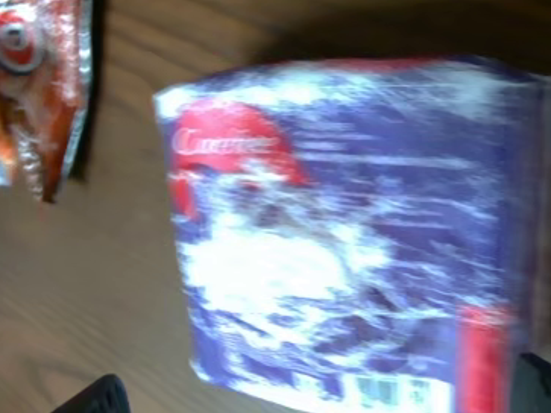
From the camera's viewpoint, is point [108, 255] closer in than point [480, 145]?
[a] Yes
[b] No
[b] No

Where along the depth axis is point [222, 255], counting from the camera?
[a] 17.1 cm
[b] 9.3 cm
[a] 17.1 cm

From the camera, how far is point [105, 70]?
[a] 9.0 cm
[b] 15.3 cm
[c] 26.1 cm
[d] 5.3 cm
[c] 26.1 cm

